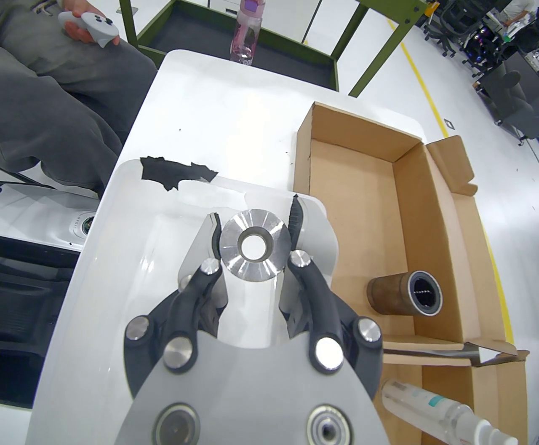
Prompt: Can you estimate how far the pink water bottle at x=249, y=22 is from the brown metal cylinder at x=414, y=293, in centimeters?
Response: 75.4 centimetres

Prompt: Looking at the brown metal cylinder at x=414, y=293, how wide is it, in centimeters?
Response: 4.9 centimetres

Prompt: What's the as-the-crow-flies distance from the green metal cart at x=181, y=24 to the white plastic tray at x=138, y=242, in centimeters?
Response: 86.3 centimetres

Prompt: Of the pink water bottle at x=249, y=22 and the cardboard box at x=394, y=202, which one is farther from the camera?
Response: the pink water bottle

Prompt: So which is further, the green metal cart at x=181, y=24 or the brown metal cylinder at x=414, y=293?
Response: the green metal cart

